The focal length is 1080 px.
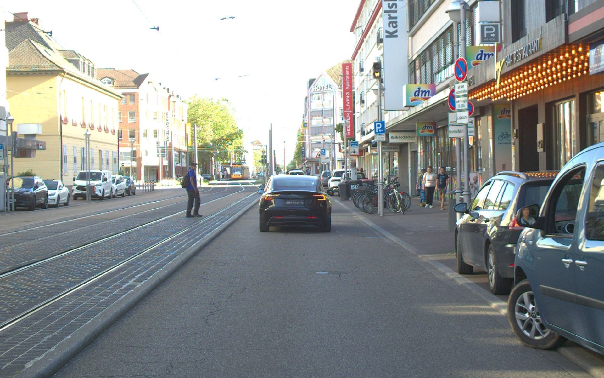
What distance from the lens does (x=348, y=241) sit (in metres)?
23.9

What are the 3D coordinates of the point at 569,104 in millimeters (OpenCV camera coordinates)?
(6591, -1953, 26366)

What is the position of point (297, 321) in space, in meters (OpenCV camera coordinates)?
(-0.03, 1.39, 11.01)

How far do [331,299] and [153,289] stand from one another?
2200 mm

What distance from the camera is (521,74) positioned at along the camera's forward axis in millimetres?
23056

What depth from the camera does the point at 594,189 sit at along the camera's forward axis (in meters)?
7.63

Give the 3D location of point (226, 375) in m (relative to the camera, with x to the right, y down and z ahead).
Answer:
(-0.55, 1.41, 8.08)

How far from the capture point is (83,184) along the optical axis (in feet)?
231

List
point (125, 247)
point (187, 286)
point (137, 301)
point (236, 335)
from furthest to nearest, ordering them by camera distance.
point (125, 247) → point (187, 286) → point (137, 301) → point (236, 335)

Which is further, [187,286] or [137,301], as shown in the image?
[187,286]

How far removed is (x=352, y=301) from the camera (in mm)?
12662

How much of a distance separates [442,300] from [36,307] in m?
4.72

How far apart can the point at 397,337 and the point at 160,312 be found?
9.70 ft

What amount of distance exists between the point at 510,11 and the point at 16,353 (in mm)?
26115

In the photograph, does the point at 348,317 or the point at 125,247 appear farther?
the point at 125,247

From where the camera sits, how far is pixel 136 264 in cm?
1702

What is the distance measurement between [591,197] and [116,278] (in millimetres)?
8513

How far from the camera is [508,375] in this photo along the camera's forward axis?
26.9 feet

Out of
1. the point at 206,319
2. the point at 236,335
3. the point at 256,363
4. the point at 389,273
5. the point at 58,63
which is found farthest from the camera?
the point at 58,63

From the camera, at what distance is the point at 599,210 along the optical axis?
765 centimetres

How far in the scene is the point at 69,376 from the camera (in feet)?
26.4

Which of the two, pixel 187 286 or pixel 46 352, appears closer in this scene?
pixel 46 352

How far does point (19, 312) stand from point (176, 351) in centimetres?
297
